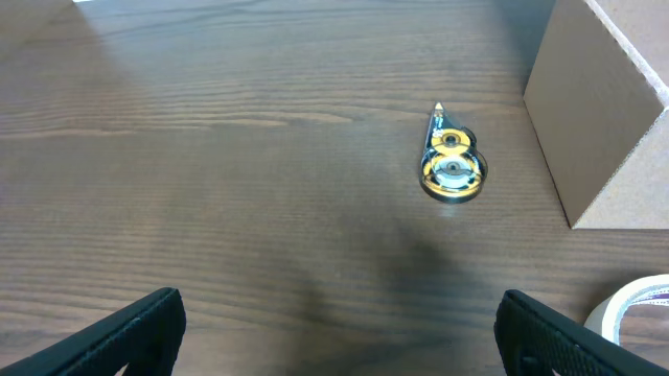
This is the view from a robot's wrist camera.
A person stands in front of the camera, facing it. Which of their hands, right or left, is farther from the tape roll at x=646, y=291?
right
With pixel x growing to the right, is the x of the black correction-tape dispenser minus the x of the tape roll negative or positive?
negative
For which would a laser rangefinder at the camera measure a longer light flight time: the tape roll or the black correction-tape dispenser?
the black correction-tape dispenser
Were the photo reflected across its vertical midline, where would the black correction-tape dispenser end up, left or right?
left
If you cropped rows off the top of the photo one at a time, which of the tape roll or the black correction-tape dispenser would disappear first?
the black correction-tape dispenser
